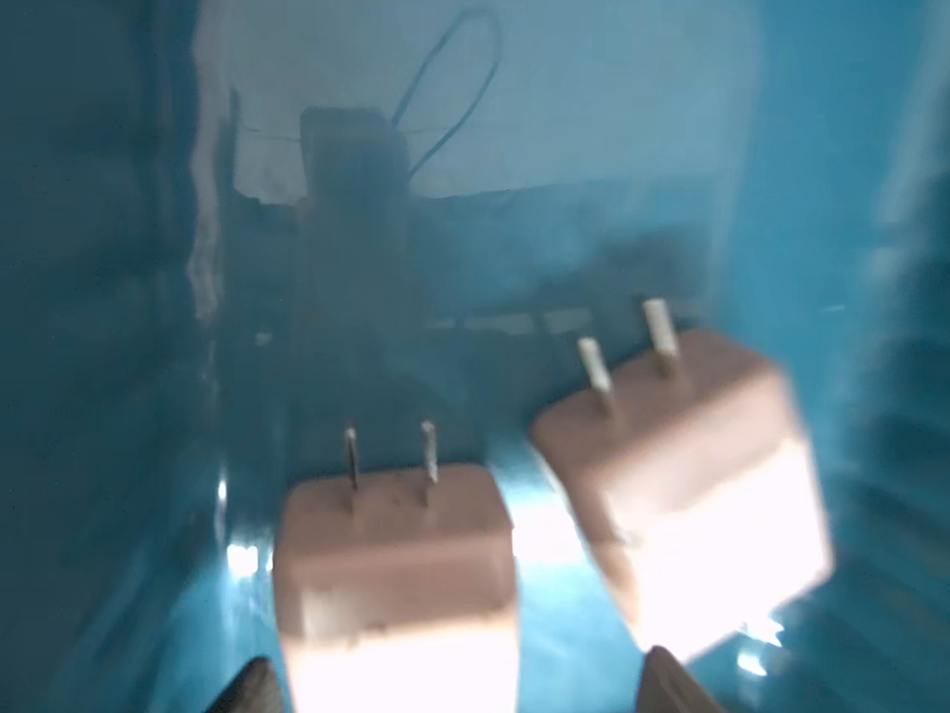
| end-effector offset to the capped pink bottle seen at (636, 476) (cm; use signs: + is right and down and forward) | no capped pink bottle in this image |
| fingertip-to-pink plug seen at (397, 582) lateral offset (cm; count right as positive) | -1.0 |
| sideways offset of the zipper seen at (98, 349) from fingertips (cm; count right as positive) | can't see any zipper |
